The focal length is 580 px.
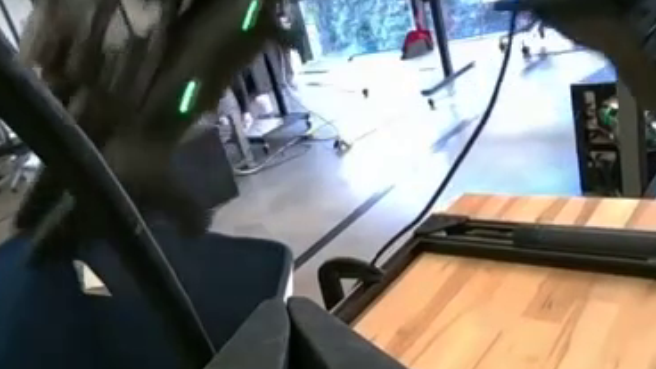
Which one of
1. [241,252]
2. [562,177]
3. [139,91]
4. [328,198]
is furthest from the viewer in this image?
[328,198]

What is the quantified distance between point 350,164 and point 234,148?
1.11 m

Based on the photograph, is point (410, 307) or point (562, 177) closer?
point (410, 307)

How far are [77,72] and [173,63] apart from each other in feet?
0.17

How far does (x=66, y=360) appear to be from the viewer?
519 millimetres

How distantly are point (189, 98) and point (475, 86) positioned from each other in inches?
187.51

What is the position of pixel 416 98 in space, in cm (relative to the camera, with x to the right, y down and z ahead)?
(69.5, -69.4, 495.1)

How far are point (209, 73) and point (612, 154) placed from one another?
2515mm

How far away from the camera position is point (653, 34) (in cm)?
48.7

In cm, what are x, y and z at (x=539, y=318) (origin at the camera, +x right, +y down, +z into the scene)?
(23.5, 15.2, 68.6)

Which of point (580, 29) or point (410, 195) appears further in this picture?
point (410, 195)

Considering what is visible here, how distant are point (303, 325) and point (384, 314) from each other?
68.8 centimetres

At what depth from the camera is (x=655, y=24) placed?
475 millimetres

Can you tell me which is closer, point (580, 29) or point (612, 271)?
point (580, 29)

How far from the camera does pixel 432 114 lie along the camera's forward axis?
4508 mm

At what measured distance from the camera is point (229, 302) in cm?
46.2

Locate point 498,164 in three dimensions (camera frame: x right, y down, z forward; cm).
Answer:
(91.2, -10.1, 335.3)

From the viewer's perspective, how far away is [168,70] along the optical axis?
31.0 centimetres

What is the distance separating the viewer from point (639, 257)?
2.364 feet

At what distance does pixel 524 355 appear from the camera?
2.079 feet

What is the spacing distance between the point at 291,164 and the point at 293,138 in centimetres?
51.2

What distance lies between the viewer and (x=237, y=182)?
14.034ft

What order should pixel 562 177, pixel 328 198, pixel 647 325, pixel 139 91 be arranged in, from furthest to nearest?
pixel 328 198
pixel 562 177
pixel 647 325
pixel 139 91
